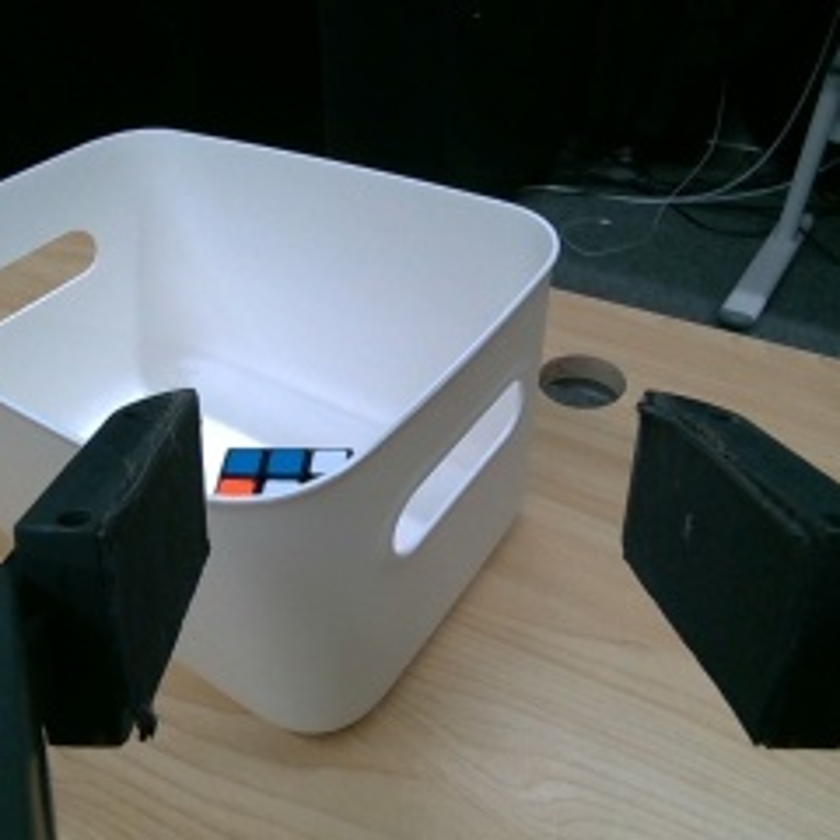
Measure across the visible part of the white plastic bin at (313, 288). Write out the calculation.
Physical size ~ 28.5 cm
Edge pixels: (12, 178), (496, 542)
Size in pixels = sqrt((496 - 12)**2 + (542 - 178)**2) = 606 px
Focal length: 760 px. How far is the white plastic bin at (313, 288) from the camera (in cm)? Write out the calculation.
Depth = focal length * physical size / size in pixels = 760 * 28.5 / 606 = 35.7 cm
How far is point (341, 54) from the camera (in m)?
1.432
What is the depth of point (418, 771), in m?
0.284
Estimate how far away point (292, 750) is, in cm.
29.5
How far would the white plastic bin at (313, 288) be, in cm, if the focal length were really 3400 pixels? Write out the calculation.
Depth = focal length * physical size / size in pixels = 3400 * 28.5 / 606 = 159.9 cm
